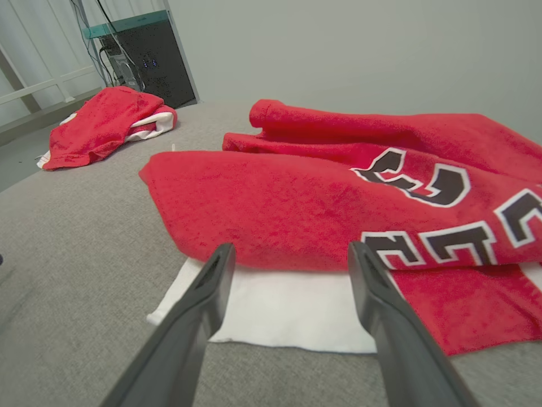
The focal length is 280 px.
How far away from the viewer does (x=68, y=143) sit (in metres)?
0.400

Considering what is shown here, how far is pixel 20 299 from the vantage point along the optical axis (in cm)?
20.8

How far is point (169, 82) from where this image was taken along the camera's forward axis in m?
1.787

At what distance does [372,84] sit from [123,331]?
64.4 cm

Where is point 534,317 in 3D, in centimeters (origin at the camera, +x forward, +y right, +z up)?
(10.7, 11.4, -4.9)

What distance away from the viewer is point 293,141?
0.240 metres

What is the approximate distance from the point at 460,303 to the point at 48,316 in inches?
9.82

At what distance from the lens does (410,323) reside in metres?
0.067

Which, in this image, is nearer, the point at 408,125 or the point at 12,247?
the point at 408,125

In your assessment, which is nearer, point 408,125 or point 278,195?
point 278,195

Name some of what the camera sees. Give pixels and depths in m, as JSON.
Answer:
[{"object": "grey cushion", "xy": [67, 272], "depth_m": 0.215}, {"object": "crumpled jersey", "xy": [292, 204], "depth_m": 0.154}]

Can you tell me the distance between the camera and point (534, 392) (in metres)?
0.093

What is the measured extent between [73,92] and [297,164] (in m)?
2.798

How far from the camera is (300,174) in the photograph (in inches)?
6.14

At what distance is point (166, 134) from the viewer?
0.406 m

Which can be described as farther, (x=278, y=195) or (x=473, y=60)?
(x=473, y=60)

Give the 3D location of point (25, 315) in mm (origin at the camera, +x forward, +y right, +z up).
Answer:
(194, -173, -78)

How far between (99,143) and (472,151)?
1.385 feet
